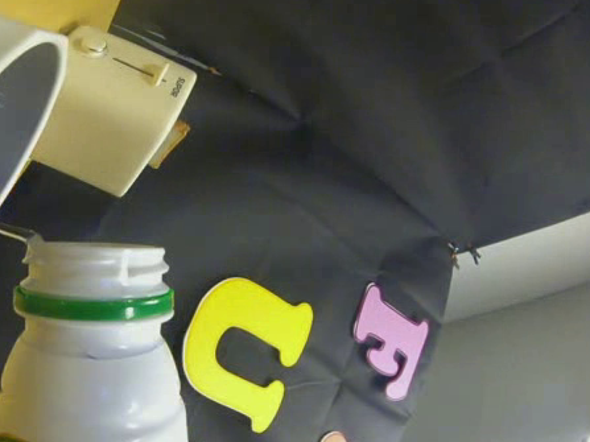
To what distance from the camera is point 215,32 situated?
860mm

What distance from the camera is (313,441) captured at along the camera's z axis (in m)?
0.876

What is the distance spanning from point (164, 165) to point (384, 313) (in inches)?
26.92

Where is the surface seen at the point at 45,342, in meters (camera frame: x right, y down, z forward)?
(-0.052, 0.029, 0.077)

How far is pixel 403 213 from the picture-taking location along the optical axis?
125.9 centimetres

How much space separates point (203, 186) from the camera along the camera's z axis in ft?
2.832

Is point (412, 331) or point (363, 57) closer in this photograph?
point (363, 57)

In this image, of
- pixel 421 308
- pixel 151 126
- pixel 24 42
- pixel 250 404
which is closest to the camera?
pixel 24 42

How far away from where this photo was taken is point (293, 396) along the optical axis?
2.848 ft

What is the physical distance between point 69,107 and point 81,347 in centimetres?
40.2

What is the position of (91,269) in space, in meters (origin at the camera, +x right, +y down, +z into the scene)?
(-0.042, 0.011, 0.082)

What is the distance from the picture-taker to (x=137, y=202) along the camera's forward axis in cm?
76.5

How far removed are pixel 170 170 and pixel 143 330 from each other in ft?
2.564

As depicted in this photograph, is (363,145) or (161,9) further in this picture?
(363,145)

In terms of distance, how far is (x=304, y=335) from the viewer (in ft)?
3.019

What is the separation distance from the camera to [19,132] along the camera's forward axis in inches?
4.48

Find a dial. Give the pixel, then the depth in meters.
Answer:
(90, 44), 0.388 meters

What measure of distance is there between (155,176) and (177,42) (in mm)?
378
